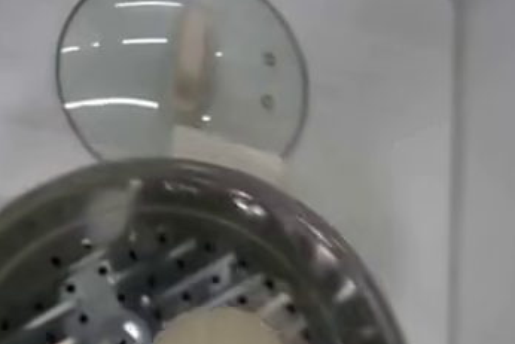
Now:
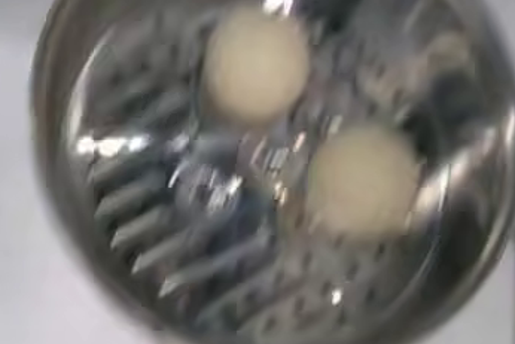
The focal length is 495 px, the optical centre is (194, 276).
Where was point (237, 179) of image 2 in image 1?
out of view
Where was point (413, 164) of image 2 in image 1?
out of view
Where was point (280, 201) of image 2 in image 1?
out of view
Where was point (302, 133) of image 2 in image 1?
out of view
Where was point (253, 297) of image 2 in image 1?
out of view
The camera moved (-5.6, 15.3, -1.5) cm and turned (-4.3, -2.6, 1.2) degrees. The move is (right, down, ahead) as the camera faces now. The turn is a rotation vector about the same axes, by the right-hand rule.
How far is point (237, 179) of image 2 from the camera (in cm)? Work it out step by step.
Match in image 1: out of view, so can't triangulate
Depth by eye ≈ 35.4 cm
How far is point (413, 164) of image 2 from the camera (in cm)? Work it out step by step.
Match in image 1: out of view, so can't triangulate
Depth by eye ≈ 32.7 cm
